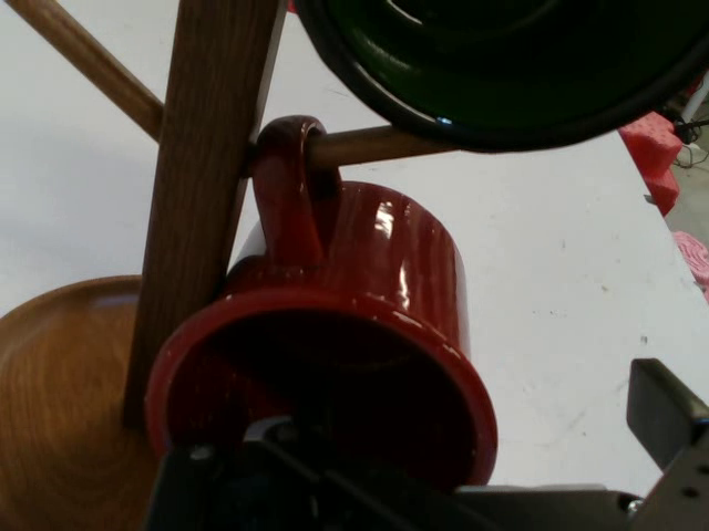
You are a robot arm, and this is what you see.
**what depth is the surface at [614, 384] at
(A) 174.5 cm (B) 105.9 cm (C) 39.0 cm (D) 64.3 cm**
(C) 39.0 cm

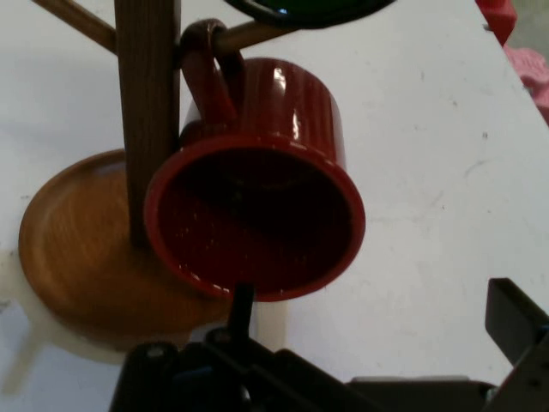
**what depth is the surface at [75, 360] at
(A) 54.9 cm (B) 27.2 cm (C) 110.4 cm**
(B) 27.2 cm

